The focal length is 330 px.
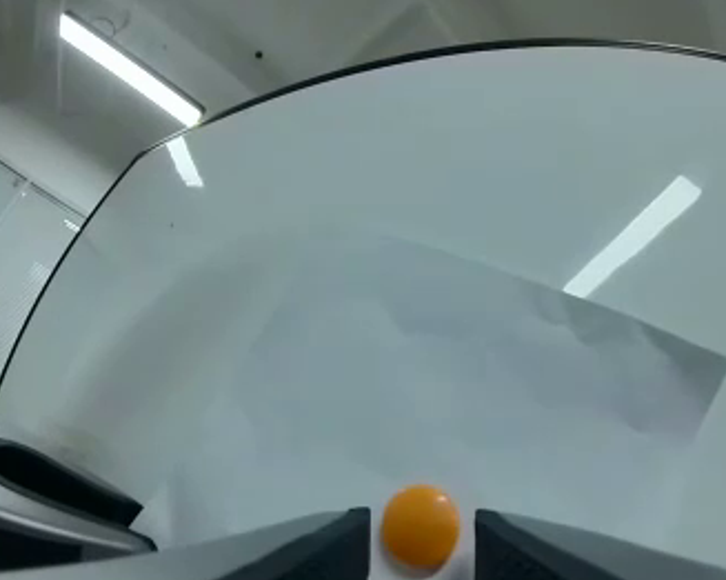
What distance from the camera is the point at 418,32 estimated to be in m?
2.162

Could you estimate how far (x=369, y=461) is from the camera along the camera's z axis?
12.8 centimetres

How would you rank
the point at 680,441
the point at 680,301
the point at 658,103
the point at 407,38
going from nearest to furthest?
the point at 680,441 → the point at 680,301 → the point at 658,103 → the point at 407,38

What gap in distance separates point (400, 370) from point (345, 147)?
22.0 cm

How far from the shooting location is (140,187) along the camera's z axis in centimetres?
52.1

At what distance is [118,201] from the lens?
1.822 ft

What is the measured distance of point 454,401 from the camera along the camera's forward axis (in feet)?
0.422

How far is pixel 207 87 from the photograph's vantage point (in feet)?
9.192

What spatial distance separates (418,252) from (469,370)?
76 mm

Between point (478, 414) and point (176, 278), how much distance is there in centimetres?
26.5

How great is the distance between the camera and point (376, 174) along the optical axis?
24.9cm

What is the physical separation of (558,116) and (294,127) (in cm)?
27.3

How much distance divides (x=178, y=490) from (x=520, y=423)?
17.9cm

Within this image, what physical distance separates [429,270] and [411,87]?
0.258 meters

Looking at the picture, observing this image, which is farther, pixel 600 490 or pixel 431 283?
pixel 431 283

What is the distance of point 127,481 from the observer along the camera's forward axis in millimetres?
175

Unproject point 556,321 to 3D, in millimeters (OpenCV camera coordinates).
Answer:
(84, 12, 131)

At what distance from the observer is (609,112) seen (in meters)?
0.206

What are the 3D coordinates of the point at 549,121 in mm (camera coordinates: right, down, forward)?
(134, -132, 220)

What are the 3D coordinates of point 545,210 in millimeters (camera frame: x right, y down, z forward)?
(99, -47, 170)

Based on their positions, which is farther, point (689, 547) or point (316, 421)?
point (316, 421)

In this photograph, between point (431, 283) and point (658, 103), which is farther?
point (658, 103)

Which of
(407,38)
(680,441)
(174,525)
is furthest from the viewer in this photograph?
(407,38)
